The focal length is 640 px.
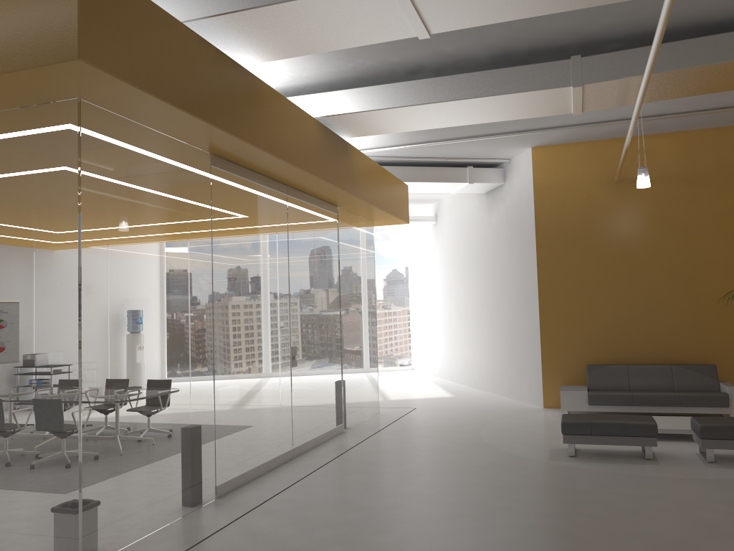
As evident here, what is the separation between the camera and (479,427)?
9.17 metres

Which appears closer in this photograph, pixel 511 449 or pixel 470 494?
pixel 470 494

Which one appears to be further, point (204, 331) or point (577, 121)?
point (577, 121)

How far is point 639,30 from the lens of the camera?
21.4 feet

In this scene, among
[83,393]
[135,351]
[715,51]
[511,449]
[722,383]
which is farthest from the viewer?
[722,383]

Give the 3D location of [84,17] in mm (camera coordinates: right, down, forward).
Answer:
(-1743, -1592, 3927)

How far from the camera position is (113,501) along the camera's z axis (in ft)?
15.3

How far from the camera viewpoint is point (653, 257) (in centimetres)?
1038

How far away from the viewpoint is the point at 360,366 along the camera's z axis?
394 inches

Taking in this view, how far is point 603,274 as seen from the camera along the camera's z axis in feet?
34.8

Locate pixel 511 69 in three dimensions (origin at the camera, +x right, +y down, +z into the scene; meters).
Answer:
(1.57, -2.24, 6.90)

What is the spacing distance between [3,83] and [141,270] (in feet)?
5.32

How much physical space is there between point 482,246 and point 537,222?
2464mm

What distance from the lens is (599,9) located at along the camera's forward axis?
6.03 meters

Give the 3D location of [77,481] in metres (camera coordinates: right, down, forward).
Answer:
(-1.99, 1.41, 4.36)

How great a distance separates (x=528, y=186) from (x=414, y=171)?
209 cm

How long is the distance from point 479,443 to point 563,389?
98.3 inches

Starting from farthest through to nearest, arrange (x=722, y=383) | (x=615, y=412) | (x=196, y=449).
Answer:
1. (x=615, y=412)
2. (x=722, y=383)
3. (x=196, y=449)

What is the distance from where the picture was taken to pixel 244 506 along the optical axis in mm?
5688

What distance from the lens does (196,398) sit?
5.73m

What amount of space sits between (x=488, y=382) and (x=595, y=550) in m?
8.80

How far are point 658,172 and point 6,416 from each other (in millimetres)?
9785
